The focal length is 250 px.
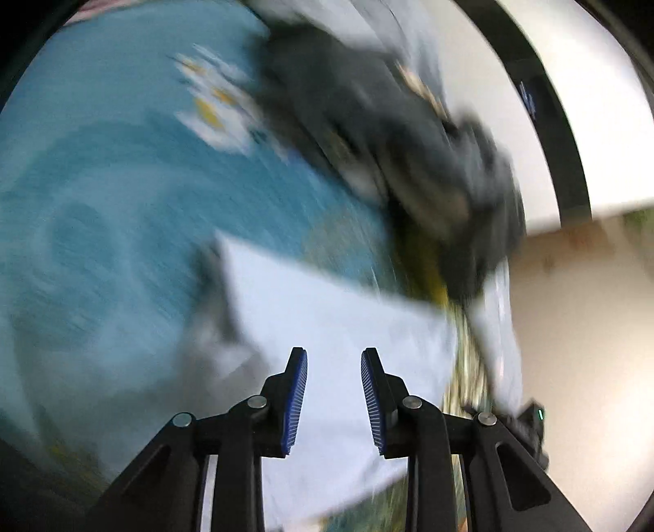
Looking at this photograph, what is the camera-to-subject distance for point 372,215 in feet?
1.063

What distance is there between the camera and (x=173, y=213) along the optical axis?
147 mm

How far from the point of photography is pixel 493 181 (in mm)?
242

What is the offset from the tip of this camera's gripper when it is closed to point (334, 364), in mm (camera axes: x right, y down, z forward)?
(5, 38, 93)

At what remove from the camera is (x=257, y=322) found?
18.0cm

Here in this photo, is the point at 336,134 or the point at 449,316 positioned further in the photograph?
the point at 449,316

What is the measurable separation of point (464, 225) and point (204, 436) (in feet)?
1.091

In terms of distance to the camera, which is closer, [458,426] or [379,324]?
[458,426]

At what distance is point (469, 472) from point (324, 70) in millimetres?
287

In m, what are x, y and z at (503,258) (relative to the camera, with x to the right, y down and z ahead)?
(0.244, -0.039, 0.291)

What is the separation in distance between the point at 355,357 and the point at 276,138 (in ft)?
0.796

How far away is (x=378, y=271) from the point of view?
12.04 inches

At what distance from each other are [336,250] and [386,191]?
126mm

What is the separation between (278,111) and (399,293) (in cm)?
28.1

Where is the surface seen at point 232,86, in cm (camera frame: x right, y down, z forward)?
(-10.8, -22.1, 19.7)

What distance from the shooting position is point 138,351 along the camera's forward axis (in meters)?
0.116

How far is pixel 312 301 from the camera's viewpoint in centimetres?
22.2

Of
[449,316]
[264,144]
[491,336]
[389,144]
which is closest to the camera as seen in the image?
[264,144]

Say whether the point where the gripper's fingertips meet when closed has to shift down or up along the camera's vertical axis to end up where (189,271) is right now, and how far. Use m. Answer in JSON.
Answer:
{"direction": "up", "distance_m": 0.044}

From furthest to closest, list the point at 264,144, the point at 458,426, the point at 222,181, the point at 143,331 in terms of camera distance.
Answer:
1. the point at 264,144
2. the point at 222,181
3. the point at 143,331
4. the point at 458,426

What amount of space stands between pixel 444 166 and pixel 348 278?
0.159 m

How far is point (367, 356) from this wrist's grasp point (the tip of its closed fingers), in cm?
2.2

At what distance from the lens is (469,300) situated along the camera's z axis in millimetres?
310

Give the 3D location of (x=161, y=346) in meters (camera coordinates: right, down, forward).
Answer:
(-0.105, 0.037, 0.128)

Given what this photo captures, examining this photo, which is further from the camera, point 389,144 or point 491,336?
point 491,336

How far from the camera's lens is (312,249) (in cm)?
23.5

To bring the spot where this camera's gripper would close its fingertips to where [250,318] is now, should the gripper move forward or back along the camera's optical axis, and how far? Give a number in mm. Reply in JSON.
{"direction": "forward", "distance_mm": 47}
